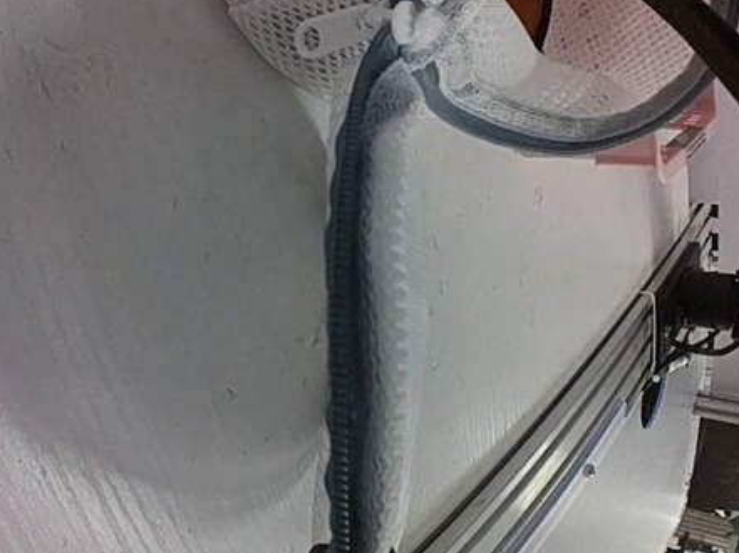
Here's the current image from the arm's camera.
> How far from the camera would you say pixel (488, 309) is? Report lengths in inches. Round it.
12 in
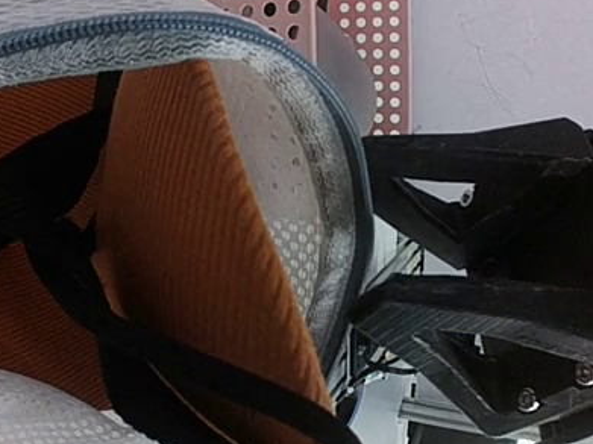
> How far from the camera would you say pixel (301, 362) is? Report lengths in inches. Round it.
3 in
